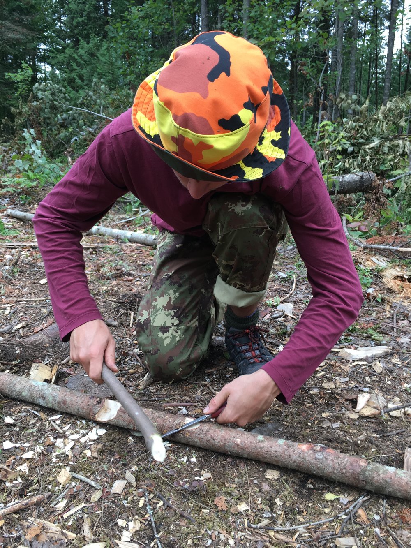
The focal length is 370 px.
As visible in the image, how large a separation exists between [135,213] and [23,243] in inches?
68.2

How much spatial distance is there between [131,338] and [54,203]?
984 millimetres

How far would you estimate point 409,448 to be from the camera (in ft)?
4.82

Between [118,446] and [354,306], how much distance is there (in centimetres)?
111

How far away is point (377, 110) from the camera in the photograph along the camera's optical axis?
5.46m

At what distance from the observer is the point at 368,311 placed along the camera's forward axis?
8.54ft

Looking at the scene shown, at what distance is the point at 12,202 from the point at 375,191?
14.7 ft

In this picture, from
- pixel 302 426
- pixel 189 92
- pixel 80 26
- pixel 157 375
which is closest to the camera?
pixel 189 92

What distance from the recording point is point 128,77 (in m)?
10.6

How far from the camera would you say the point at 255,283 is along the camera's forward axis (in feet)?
6.31

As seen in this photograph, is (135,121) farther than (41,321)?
No

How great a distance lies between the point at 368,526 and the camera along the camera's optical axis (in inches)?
48.4

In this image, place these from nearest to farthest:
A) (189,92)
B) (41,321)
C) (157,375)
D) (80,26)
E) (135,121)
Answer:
(189,92)
(135,121)
(157,375)
(41,321)
(80,26)

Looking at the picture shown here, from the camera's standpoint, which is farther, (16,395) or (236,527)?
(16,395)

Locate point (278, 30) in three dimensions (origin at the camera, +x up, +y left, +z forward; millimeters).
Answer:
(5132, -1536, 7867)

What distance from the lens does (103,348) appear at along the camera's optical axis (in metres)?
1.47

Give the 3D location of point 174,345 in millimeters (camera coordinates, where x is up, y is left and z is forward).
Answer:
(-380, 162, 1976)

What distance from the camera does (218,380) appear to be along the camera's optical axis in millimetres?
1963

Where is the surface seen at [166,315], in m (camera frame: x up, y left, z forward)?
(-0.23, 0.22, 2.12)

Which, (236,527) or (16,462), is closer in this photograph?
(236,527)

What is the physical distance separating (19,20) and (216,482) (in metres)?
17.7

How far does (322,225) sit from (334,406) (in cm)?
88

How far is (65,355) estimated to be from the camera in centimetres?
214
